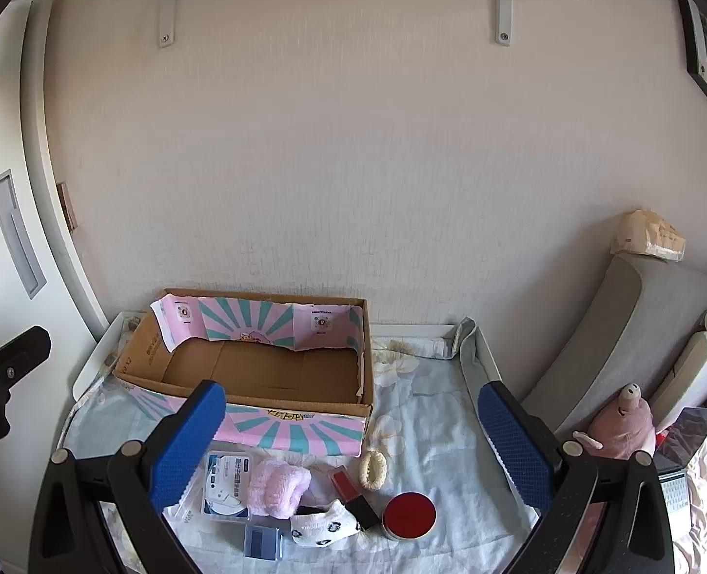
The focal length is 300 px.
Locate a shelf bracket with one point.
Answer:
(504, 4)

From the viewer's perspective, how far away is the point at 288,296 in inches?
14.96

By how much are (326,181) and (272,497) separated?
1.115 ft

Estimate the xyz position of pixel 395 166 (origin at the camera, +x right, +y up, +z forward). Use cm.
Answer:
(4.5, 13.0, 30.3)

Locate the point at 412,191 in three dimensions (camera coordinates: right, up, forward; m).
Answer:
(0.067, 0.109, 0.324)

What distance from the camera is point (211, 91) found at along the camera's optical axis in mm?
222

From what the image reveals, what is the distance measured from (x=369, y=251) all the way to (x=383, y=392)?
209 millimetres

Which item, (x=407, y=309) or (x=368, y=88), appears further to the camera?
(x=407, y=309)

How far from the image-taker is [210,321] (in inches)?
15.03

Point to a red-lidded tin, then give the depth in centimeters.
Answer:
(409, 514), 25.0 centimeters

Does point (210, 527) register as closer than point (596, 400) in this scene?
Yes

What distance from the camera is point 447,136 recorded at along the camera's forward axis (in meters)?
0.29

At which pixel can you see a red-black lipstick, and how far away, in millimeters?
(352, 491), 283 millimeters

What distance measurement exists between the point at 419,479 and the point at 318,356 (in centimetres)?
23.2

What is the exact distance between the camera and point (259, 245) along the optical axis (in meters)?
0.33

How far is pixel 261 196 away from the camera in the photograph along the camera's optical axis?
29.8 centimetres

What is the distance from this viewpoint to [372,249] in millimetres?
361

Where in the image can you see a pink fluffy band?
(280, 487)

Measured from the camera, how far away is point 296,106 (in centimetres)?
25.1

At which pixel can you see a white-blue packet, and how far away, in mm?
(225, 485), 278 mm

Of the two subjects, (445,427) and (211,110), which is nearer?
(211,110)

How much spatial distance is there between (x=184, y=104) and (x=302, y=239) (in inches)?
8.11

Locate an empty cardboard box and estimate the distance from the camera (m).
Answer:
(153, 346), 0.349 m
